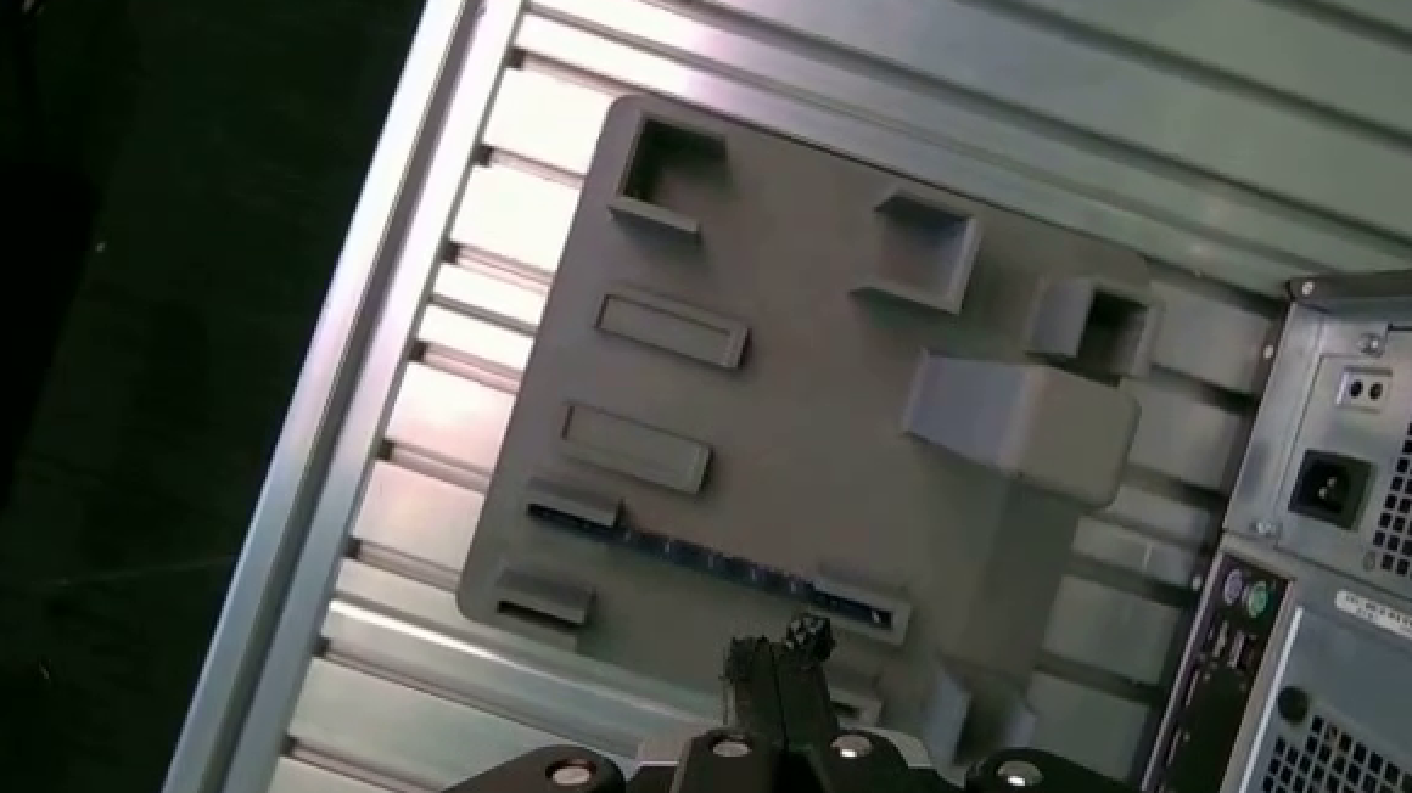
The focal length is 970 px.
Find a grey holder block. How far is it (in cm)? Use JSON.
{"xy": [1050, 429], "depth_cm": 22.8}
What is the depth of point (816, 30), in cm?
37.6
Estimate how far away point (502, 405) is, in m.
0.370
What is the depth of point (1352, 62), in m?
0.378
